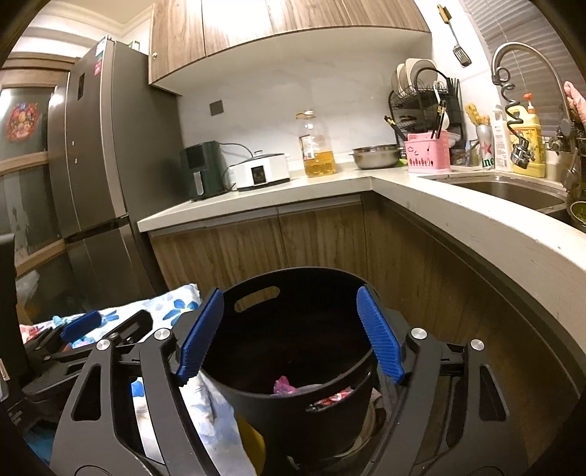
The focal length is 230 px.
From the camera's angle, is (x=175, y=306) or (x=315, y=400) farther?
(x=175, y=306)

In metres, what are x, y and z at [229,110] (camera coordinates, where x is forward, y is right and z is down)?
(1.182, -0.371, -0.751)

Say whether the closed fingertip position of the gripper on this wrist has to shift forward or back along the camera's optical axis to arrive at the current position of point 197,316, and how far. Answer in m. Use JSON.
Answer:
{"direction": "back", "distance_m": 0.040}

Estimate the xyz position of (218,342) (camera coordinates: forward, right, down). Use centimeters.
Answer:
(27.4, -10.0, 15.3)

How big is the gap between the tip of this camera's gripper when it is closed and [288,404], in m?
0.098

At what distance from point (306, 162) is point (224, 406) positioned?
3.337 feet

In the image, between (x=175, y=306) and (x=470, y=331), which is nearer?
(x=470, y=331)

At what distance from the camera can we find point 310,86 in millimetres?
1100

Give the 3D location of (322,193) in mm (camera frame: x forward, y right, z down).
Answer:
(727, 106, -133)

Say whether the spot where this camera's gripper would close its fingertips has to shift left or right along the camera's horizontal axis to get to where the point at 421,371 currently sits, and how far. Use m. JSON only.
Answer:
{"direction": "right", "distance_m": 0.043}

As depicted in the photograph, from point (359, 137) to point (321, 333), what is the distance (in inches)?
45.14

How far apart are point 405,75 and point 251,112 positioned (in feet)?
2.906

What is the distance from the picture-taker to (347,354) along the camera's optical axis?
32.7 centimetres

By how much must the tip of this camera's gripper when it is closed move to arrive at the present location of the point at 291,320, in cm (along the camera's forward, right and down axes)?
(22.7, 0.1, 11.0)

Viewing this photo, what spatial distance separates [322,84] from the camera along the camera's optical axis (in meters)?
1.086

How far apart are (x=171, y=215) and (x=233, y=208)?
27.6cm

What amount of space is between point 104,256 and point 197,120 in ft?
3.230

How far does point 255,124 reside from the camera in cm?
119.7

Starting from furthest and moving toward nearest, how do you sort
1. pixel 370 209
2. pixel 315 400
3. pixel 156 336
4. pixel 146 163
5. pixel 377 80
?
pixel 377 80
pixel 146 163
pixel 370 209
pixel 315 400
pixel 156 336

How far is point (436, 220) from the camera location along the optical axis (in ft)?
0.938

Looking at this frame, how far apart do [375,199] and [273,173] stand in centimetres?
47.9

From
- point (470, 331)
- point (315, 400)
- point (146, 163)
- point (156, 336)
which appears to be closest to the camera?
point (156, 336)

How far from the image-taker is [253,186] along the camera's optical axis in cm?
98.4

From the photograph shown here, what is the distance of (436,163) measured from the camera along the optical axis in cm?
54.4

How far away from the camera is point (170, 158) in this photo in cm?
112.0

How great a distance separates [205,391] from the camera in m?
0.230
